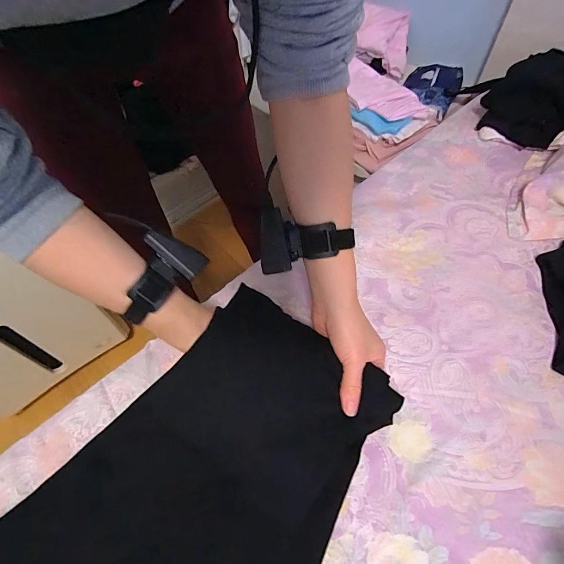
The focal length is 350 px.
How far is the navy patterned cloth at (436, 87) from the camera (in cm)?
89.1
